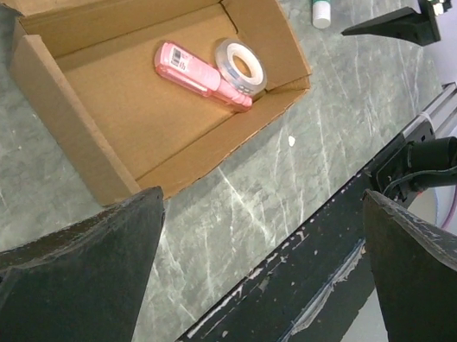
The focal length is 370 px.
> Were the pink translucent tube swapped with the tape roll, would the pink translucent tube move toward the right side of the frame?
yes
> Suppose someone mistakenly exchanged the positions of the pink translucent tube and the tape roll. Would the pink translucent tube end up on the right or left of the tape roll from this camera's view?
right
